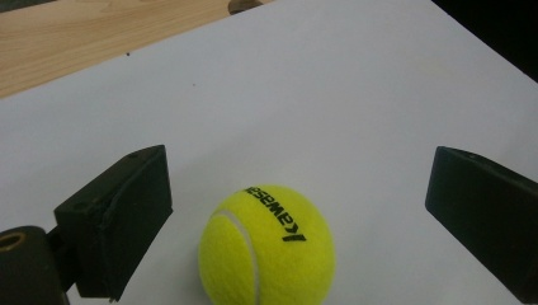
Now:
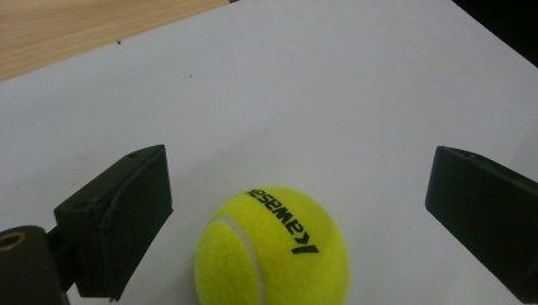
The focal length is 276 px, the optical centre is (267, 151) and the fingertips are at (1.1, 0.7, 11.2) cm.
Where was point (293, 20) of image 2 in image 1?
[290, 31]
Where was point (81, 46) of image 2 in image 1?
[93, 57]
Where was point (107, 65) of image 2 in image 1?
[117, 75]
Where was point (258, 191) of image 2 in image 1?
[254, 188]
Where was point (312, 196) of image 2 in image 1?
[306, 194]
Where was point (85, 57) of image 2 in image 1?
[97, 68]
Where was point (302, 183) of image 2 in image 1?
[297, 183]
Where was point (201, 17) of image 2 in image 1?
[202, 29]
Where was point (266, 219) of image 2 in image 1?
[260, 212]
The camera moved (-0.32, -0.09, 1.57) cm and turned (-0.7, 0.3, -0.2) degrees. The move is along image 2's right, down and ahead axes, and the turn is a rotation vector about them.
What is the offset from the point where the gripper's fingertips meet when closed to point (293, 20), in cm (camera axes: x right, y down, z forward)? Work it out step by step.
Match in image 1: (290, 31)
Lens distortion: small
Without the rotation = (290, 31) rotated by (0.7, -0.3, 0.2) degrees = (289, 27)
Disparity in y = 27 - 20 = 7 px, too small to triangulate
Depth ≈ 25.8 cm
Right of the camera = (x - centre x) × depth / focal length = (293 - 267) × 25.8 / 276 = 2.4 cm
Down from the camera = (y - centre y) × depth / focal length = (20 - 151) × 25.8 / 276 = -12.2 cm
Offset = (right, down, depth) - fingertips = (2.4, -12.2, 25.8) - (1.1, 0.7, 11.2) = (1.3, -12.9, 14.6) cm
Between the fingers? no
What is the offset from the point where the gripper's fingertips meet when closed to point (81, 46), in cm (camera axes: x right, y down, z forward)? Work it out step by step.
Match in image 1: (93, 57)
Lens distortion: small, but the parallax is too slight for a reliable depth
Depth ≈ 21.0 cm
Right of the camera ≈ -14.3 cm
Down from the camera ≈ -8.1 cm
Offset = (right, down, depth) - fingertips = (-14.3, -8.1, 21.0) - (1.1, 0.7, 11.2) = (-15.4, -8.8, 9.8) cm
Between the fingers? no
